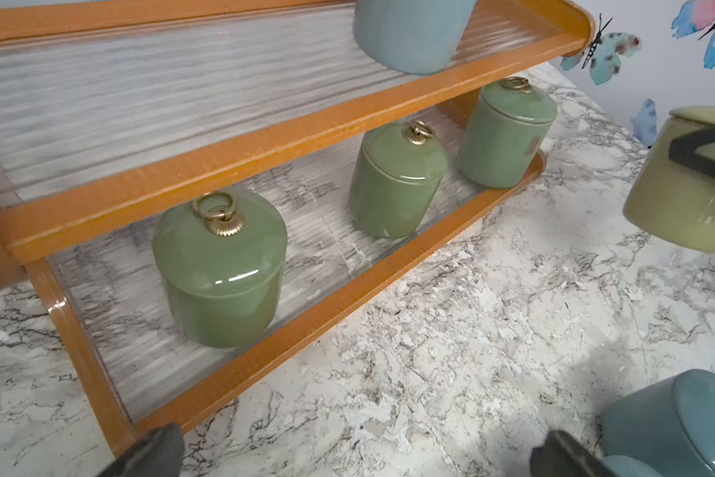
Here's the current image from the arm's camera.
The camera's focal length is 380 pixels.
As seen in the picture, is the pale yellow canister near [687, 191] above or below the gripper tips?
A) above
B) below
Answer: A)
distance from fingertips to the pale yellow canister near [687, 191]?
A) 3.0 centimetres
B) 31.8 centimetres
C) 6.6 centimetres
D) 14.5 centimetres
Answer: B)
